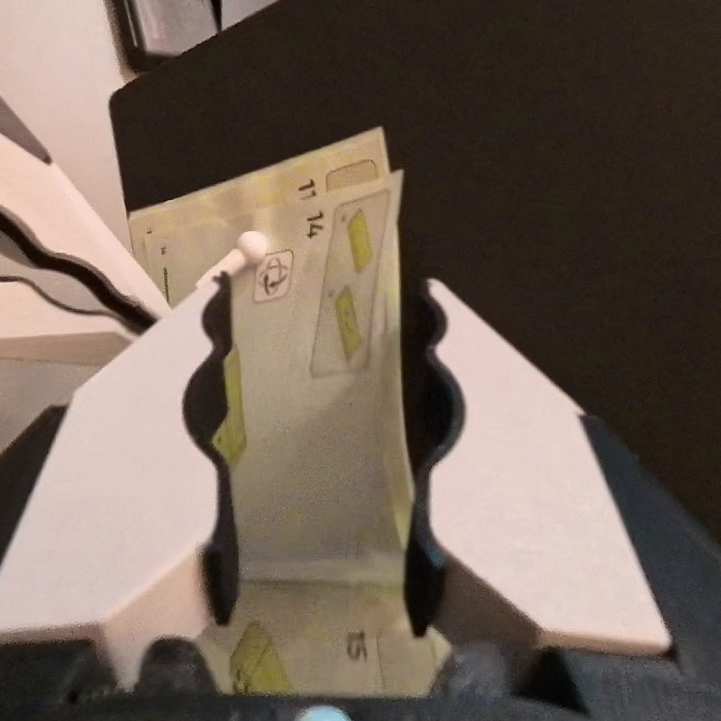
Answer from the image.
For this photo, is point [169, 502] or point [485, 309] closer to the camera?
Point [169, 502].
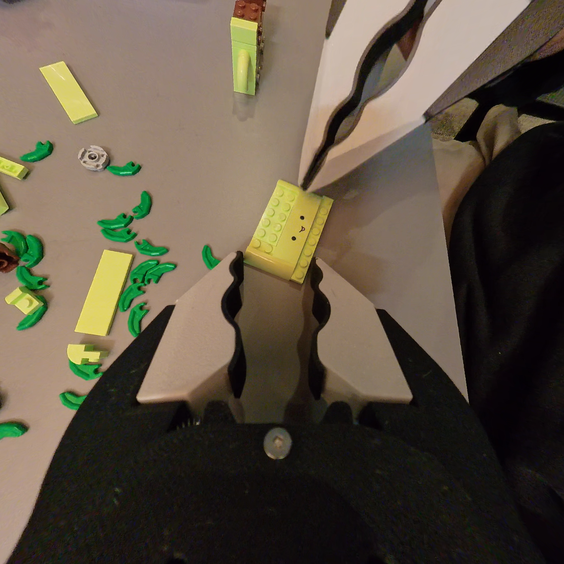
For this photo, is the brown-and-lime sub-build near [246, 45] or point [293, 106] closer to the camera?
The brown-and-lime sub-build near [246, 45].
